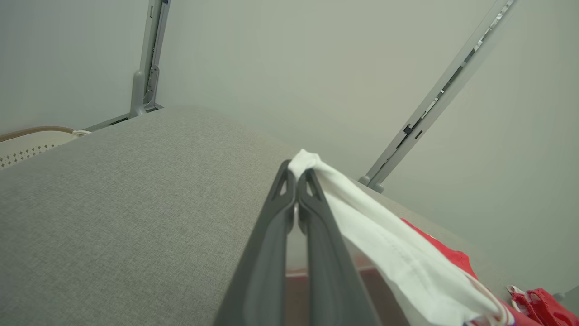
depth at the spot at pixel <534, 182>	76.8 centimeters.
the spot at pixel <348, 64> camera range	76.6 centimeters.
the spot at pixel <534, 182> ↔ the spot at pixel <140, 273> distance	119.3 centimeters.
